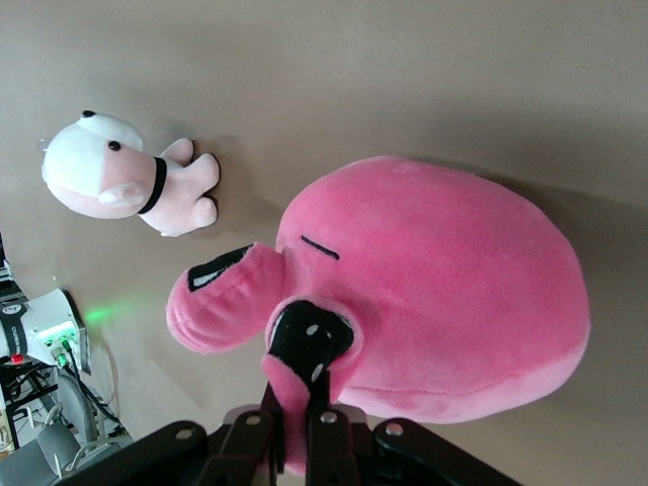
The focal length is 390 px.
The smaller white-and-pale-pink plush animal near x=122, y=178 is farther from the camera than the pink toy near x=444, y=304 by 23.2 centimetres.
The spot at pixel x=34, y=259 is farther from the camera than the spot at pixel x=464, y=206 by 102.0 centimetres.
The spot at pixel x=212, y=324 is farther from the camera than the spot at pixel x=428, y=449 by 6.3 centimetres.
